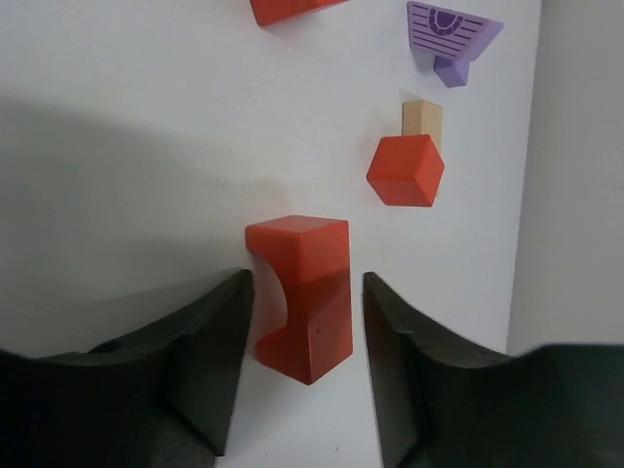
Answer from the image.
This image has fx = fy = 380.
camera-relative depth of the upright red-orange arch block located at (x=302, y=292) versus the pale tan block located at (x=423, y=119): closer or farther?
closer
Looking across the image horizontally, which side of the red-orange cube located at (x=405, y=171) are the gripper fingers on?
left
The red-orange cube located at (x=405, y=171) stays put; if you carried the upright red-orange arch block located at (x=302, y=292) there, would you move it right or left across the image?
right
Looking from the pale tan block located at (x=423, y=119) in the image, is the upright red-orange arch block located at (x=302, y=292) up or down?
down
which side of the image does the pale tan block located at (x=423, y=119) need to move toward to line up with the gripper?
left
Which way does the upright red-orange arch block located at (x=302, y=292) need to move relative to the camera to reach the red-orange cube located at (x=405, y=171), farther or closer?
farther
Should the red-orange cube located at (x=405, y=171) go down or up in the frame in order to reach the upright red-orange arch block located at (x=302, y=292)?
down
